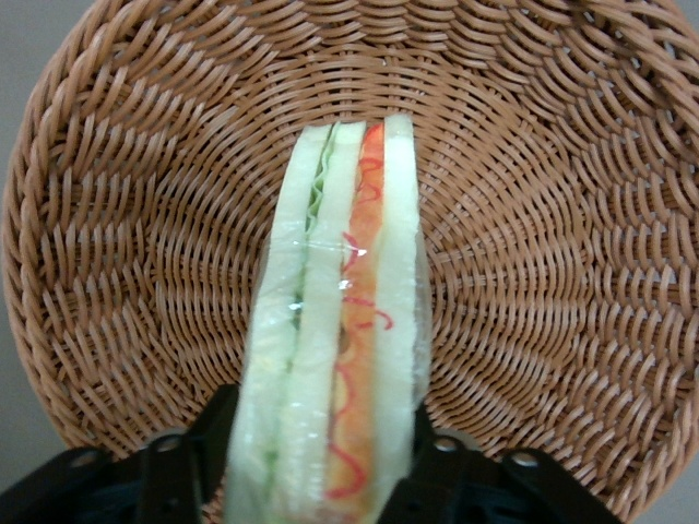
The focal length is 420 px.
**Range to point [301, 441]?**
Approx. 11.1 centimetres

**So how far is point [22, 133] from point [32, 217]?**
Approx. 3.1 centimetres

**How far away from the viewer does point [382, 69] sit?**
Approx. 18.3 centimetres

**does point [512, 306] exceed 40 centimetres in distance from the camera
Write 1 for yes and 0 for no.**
0

